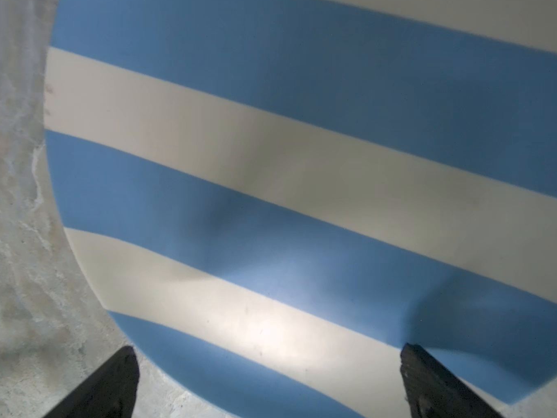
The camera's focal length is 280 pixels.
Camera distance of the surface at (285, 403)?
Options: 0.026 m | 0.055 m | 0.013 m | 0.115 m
0.115 m
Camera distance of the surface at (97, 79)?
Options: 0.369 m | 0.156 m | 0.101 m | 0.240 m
0.101 m
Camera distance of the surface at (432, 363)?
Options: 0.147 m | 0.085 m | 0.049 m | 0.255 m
0.085 m
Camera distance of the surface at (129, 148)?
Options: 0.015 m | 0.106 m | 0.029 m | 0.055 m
0.106 m
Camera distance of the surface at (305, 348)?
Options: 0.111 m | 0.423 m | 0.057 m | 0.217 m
0.111 m
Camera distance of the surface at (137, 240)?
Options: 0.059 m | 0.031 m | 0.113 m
0.113 m
